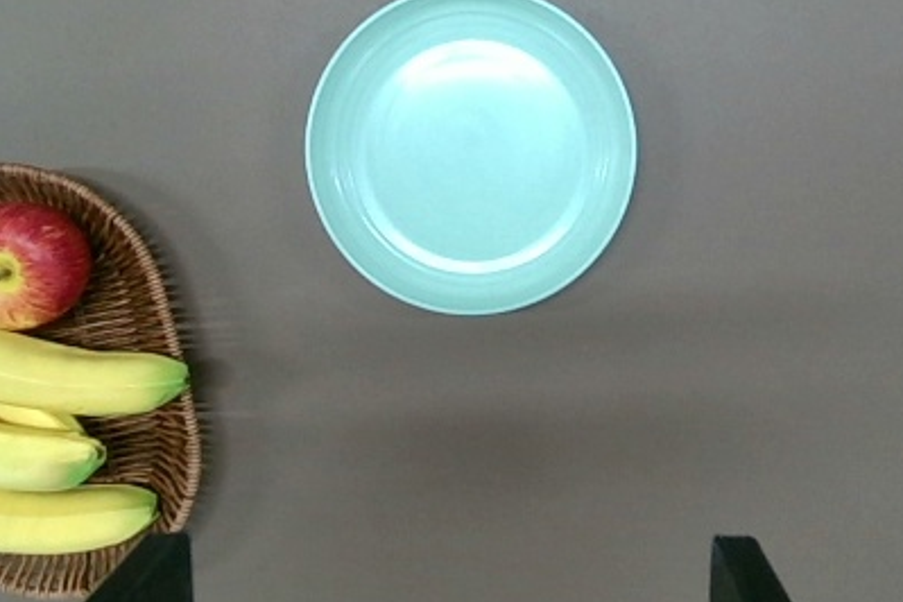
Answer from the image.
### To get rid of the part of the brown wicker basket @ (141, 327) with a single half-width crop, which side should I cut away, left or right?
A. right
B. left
B

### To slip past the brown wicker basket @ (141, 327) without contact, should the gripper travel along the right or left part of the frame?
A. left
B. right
B

